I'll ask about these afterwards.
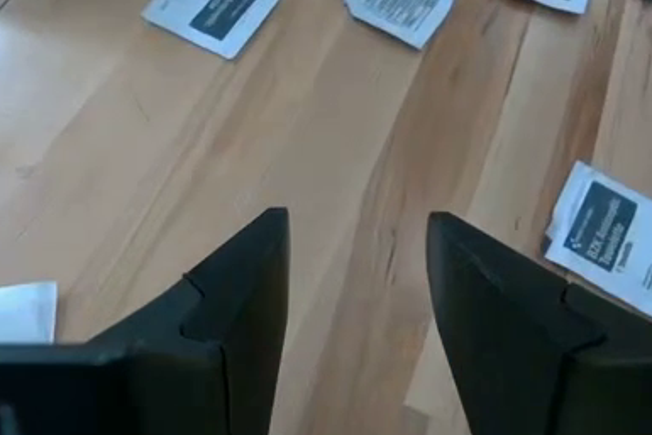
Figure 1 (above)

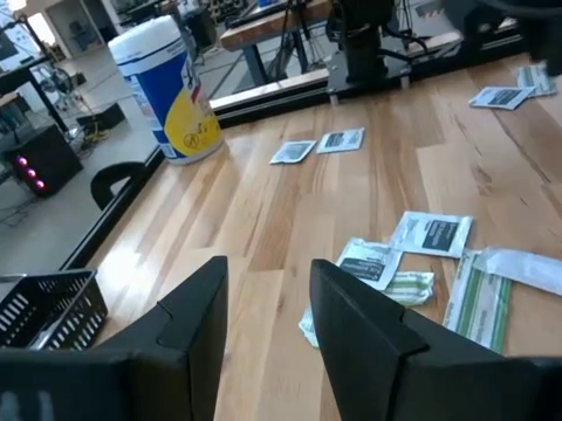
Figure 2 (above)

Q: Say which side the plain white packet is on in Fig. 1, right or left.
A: left
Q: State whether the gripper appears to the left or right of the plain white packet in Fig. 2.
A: left
